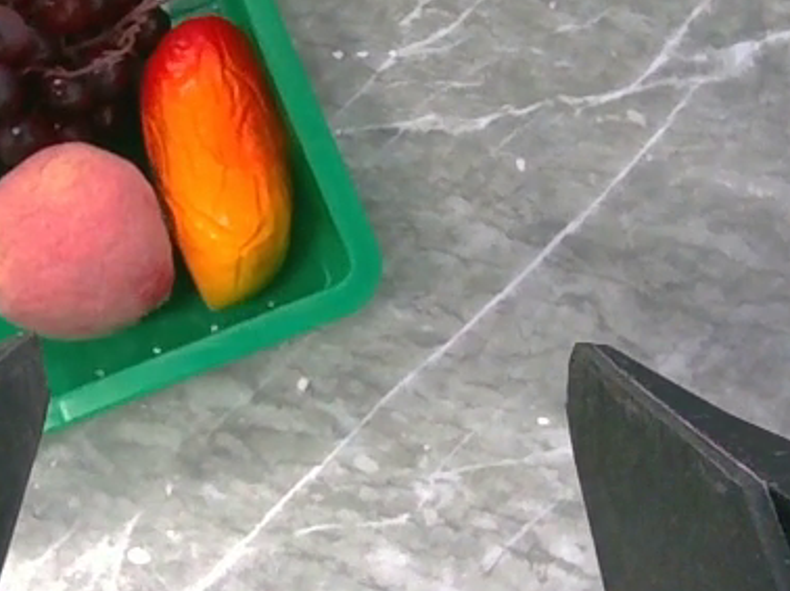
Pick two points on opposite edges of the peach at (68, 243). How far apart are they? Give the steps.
Actual size ≈ 6.9 cm
Endpoints: (27, 161), (112, 331)
Size in the image = √((112 - 27)² + (331 - 161)²) = 190 px
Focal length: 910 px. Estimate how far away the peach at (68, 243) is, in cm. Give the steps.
Distance = focal length × actual size / size in the image = 910 × 6.9 / 190 = 33.0 cm
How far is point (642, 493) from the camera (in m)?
0.111
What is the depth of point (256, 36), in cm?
33.9
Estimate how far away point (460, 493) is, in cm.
36.4
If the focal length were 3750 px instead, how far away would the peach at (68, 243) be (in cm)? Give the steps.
Distance = focal length × actual size / size in the image = 3750 × 6.9 / 190 = 136.2 cm
